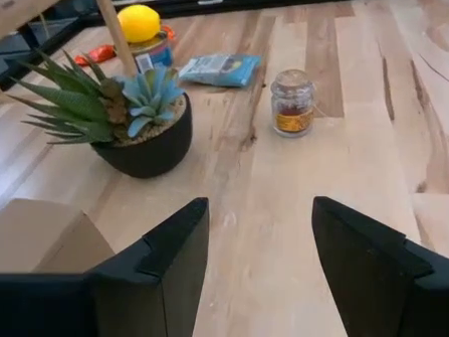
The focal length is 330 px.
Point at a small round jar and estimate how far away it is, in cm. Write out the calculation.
Location: (291, 100)
Edge pixels: (292, 69), (292, 136)
Apparent size = 136 - 69 = 67 px
Real size: about 6.6 cm
Distance = focal length * real size / apparent size = 330 * 6.6 / 67 = 32.5 cm
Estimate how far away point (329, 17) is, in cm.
55.8
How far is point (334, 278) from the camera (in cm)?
8.8
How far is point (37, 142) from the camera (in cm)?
42.1
